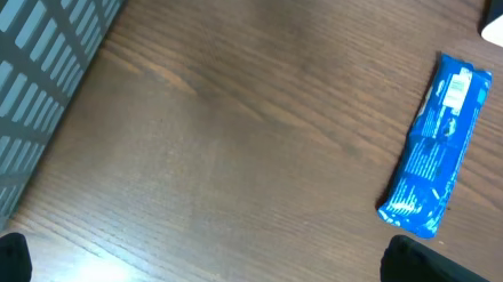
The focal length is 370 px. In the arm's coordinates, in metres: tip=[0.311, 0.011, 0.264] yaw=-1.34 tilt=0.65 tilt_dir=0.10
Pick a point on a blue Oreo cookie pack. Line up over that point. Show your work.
Blue Oreo cookie pack: pixel (438, 138)
Where the gripper would land: (173, 210)
Offset right in the image ≈ 0.263 m
Offset up in the image ≈ 0.073 m
Image right, in the arm's axes = (cos(yaw), sin(yaw)) = (cos(-1.34), sin(-1.34)) = (0.229, -0.973)
Image up, in the arm's axes = (-sin(yaw), cos(yaw)) = (0.973, 0.229)
Move = offset right × image right + offset up × image up = 0.263 × (0.229, -0.973) + 0.073 × (0.973, 0.229) = (0.131, -0.239) m
New position = tip + move = (0.311, 0.011) + (0.131, -0.239) = (0.442, -0.228) m
Length of the move = √(0.131² + (-0.239)²) = 0.273 m
Lined up already (within 0.02 m)? 0.273 ≥ 0.02, so no
